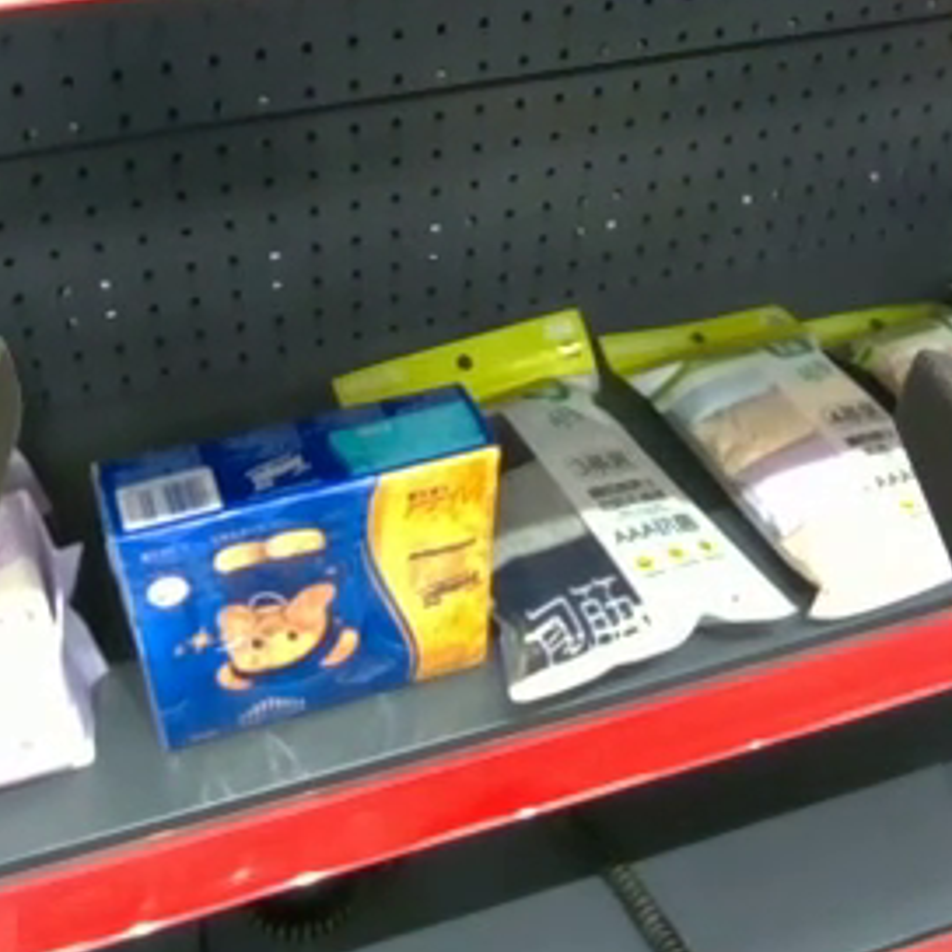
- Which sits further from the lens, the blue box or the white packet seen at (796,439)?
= white packet
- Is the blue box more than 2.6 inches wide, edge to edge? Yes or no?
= Yes.
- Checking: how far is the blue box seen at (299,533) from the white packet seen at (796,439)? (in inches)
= 12.6
